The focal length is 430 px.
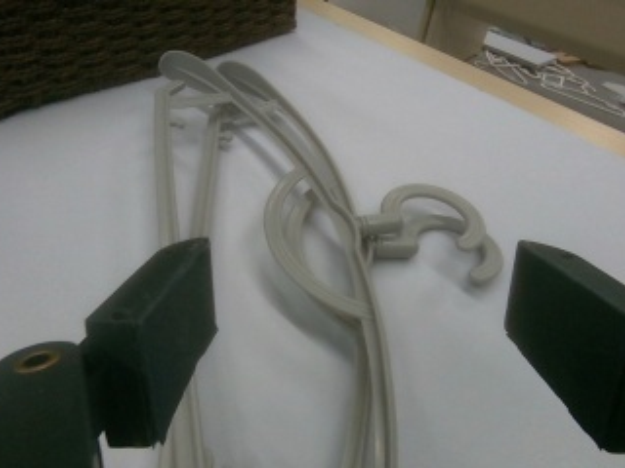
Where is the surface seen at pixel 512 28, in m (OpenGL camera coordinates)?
(0.703, 0.724, -1.466)

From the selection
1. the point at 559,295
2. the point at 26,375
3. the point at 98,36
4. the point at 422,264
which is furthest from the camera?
the point at 98,36

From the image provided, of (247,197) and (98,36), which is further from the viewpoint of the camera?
(98,36)

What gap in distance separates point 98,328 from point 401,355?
0.574 feet

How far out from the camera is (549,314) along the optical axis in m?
0.08

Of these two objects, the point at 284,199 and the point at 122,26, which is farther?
the point at 122,26

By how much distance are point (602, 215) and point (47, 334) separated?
361 millimetres

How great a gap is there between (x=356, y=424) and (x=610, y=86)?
2.36 m

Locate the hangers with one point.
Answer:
(338, 242)

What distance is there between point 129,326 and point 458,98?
16.15 inches

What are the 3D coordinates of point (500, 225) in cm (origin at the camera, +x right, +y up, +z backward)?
(13.0, 0.6, -29.0)

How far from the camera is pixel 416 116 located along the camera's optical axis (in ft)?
1.25

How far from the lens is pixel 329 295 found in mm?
218

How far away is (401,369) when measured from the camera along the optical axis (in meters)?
0.21

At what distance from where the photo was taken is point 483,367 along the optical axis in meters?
0.21

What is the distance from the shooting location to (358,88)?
405 mm

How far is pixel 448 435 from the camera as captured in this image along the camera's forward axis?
0.19 m

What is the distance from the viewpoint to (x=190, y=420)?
183 mm
